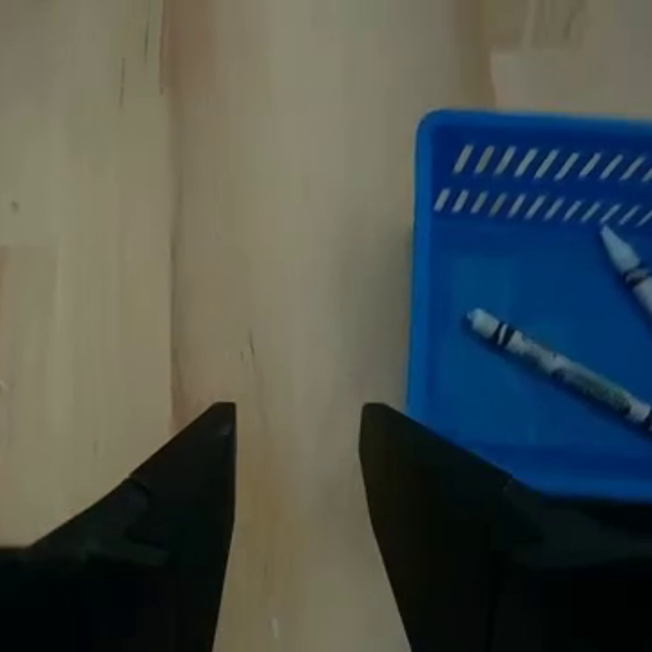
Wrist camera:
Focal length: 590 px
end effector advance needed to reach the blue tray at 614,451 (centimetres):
8.7
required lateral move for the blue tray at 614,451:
right
